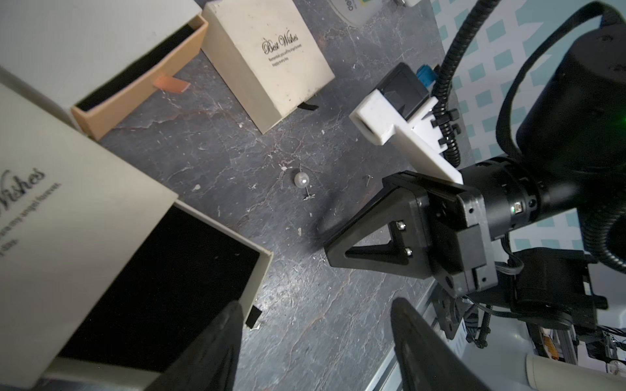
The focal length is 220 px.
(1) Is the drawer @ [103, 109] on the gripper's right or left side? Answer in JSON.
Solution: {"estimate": "left"}
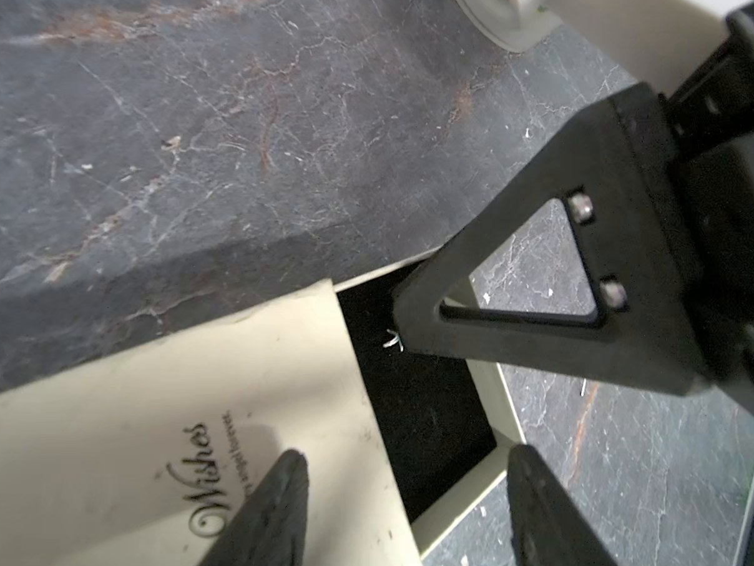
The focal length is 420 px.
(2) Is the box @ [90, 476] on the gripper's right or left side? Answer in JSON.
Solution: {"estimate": "left"}
